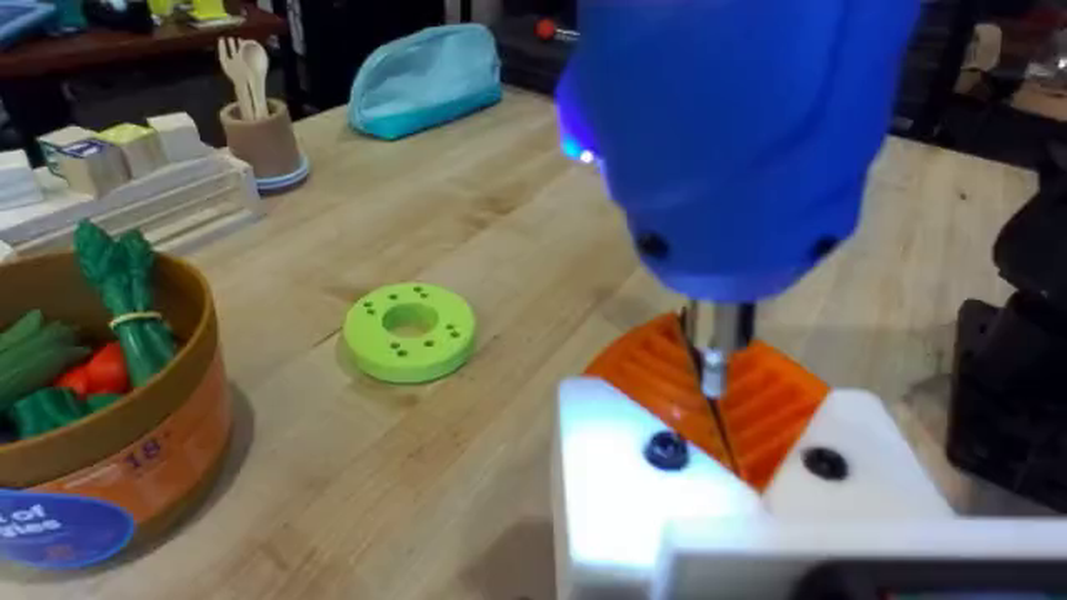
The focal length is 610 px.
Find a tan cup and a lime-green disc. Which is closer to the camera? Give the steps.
Tan cup: pixel (260, 140), depth ≈ 54.5 cm
Lime-green disc: pixel (409, 322), depth ≈ 43.1 cm
Compare the depths: 43.1 < 54.5
Closer: lime-green disc
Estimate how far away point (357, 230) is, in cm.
53.4
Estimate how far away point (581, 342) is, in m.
0.438
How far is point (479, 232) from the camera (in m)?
0.546
